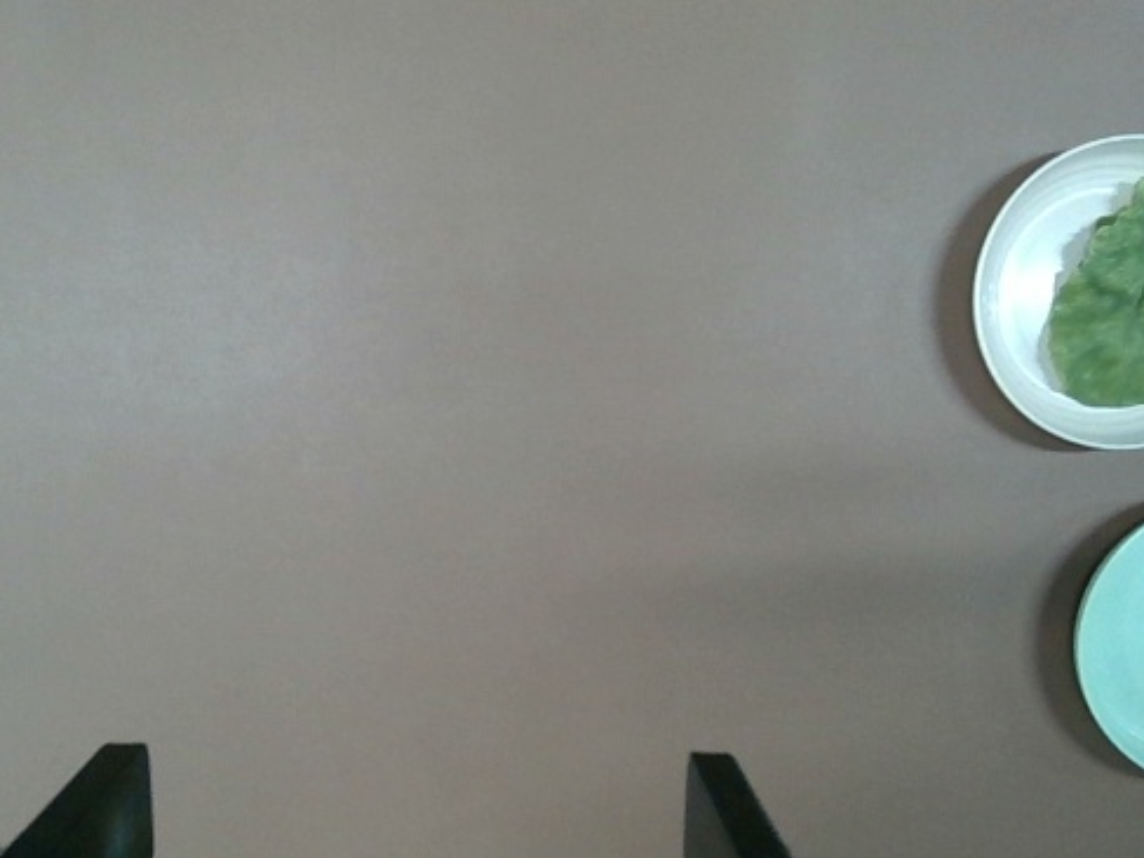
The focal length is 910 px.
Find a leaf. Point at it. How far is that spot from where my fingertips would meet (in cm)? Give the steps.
Where the fingertips would meet: pixel (420, 796), depth: about 16.4 cm
Leaf: pixel (1124, 318), depth: about 58.6 cm
Forward = object depth - fingertip depth = 58.6 - 16.4 = 42.2 cm
Right of the fingertips: about 43.1 cm
Down from the fingertips: about -14.9 cm
Straight-line distance = sqrt(forward^2 + right^2 + down^2) = sqrt(42.2^2 + 43.1^2 + (-14.9)^2) = 62.1 cm
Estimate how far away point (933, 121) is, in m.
0.59
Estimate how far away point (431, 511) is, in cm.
61.6
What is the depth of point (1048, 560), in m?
0.61
